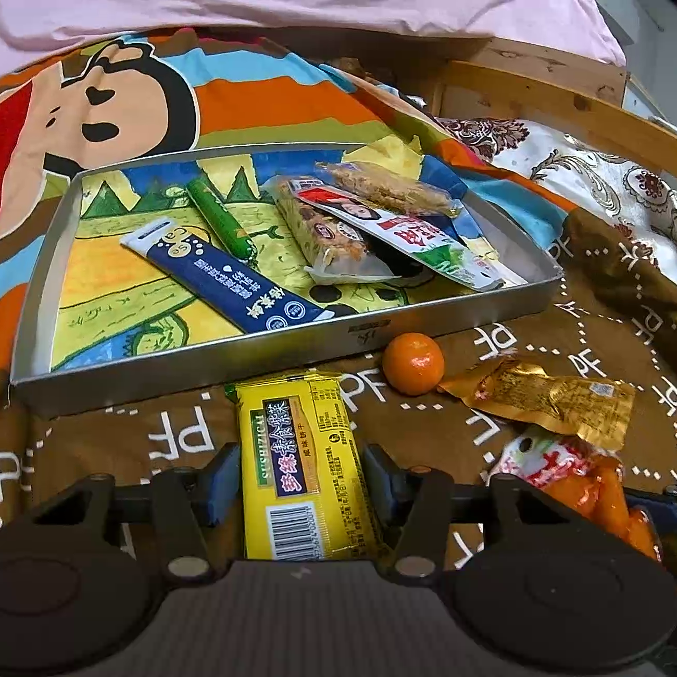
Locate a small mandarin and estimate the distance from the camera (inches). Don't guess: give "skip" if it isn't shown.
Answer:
(414,362), 7.7in
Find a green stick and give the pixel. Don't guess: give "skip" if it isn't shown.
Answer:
(221,219)
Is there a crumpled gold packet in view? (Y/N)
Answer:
Y.
